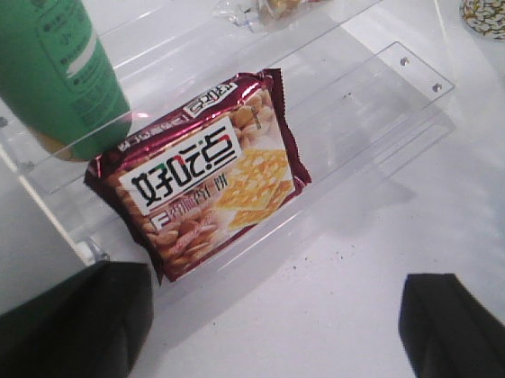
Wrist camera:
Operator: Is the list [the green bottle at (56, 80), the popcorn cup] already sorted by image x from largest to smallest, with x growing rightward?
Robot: No.
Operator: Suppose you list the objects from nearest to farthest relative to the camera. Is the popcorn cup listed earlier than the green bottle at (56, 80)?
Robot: No.
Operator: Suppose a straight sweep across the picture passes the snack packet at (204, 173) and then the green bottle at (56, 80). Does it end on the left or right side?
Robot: Left.
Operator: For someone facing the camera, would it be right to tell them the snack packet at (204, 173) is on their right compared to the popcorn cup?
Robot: Yes.
